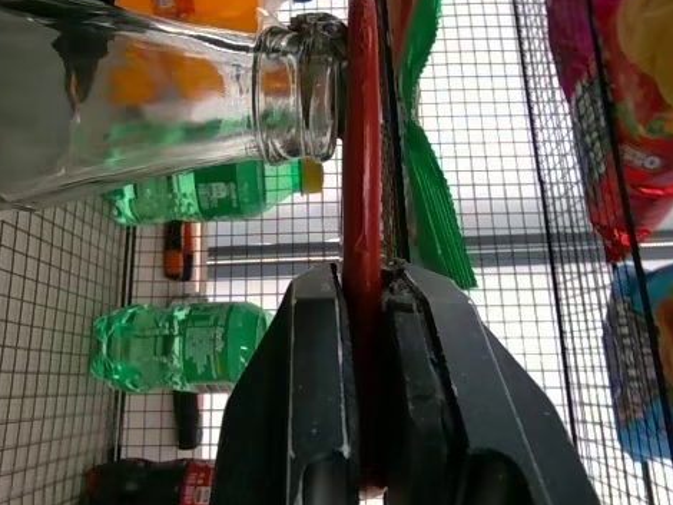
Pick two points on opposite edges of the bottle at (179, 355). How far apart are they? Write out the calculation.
Actual size ≈ 5.5 cm
Edges: (178, 305), (180, 389)
Size in the image = √((180 - 178)² + (389 - 305)²) = 84 px
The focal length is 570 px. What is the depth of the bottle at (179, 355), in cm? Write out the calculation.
Distance = focal length · actual size / size in the image = 570 · 5.5 / 84 = 37.3 cm
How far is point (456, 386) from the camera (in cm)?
6.3
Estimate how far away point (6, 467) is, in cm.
26.7
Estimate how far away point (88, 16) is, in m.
0.116
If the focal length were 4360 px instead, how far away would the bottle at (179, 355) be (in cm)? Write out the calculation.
Distance = focal length · actual size / size in the image = 4360 · 5.5 / 84 = 285.5 cm
